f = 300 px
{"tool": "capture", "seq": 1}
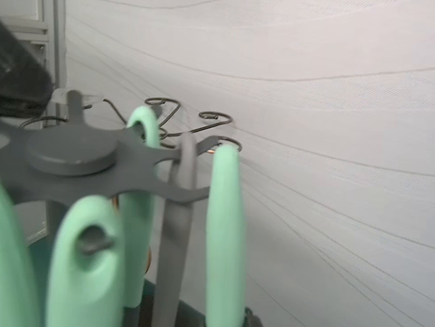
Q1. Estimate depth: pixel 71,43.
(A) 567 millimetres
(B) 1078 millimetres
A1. A

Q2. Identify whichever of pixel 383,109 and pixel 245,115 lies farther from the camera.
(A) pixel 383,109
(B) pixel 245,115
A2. B

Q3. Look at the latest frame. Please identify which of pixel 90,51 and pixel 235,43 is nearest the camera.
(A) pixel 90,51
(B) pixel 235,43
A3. B

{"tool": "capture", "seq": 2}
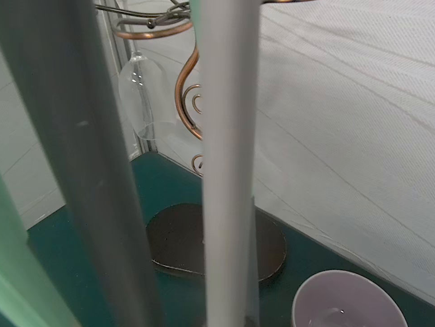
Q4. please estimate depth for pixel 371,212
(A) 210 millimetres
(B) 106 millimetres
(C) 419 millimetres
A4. C

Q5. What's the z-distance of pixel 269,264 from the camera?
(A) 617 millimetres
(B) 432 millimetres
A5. B

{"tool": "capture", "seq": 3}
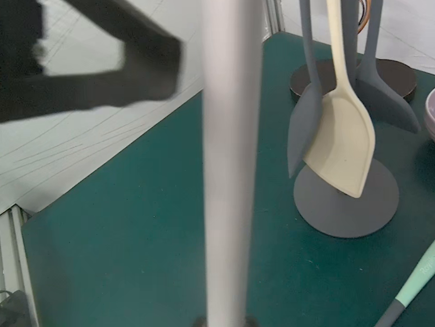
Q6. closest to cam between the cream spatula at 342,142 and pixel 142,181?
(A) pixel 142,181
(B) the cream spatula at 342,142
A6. B

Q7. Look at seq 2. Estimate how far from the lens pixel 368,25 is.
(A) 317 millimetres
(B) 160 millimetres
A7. A

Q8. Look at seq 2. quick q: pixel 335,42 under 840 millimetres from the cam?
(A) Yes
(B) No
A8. A

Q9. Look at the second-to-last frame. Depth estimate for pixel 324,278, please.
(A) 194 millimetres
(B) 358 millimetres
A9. B

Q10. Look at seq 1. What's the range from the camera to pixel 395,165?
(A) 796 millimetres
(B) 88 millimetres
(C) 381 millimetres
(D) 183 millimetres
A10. C

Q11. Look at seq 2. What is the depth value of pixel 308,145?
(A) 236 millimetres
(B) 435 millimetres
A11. B

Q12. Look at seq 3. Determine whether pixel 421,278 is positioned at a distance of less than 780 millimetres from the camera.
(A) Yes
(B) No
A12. A

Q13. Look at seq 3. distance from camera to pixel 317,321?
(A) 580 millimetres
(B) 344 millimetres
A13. B

